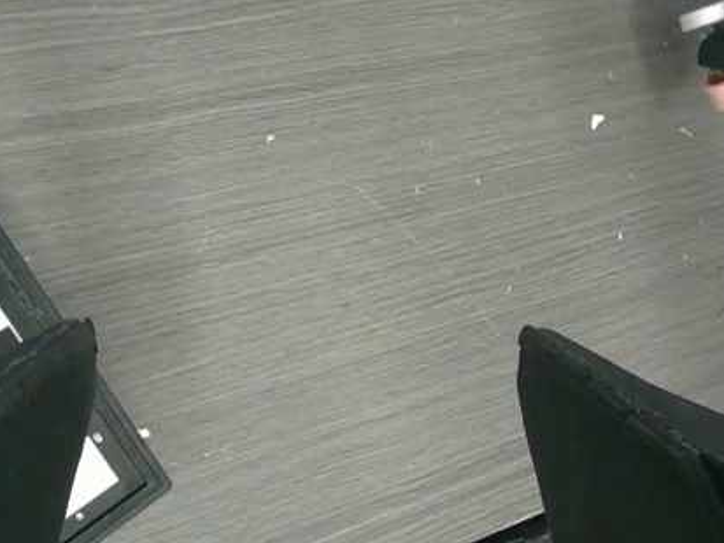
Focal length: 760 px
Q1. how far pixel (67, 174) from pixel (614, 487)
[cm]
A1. 24.8

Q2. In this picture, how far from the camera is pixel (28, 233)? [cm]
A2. 28.4

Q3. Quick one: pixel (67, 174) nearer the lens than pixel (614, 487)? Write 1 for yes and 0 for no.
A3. 0

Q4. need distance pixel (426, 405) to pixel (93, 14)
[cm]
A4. 22.7

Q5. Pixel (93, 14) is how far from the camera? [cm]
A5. 29.2

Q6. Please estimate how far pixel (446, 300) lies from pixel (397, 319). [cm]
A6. 2.8

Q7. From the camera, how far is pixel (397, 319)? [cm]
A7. 35.7

